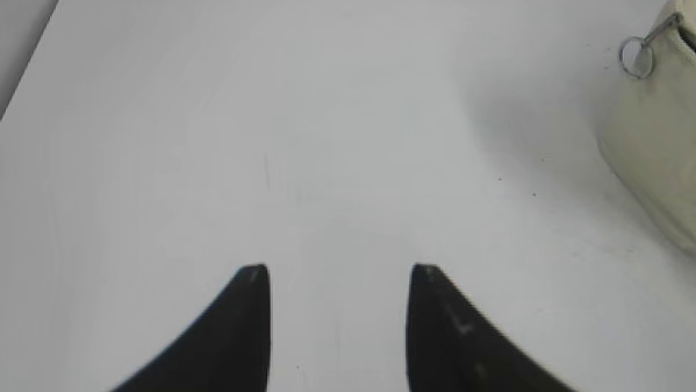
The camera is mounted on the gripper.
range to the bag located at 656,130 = 39.0 cm
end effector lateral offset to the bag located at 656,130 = 22.0 cm right
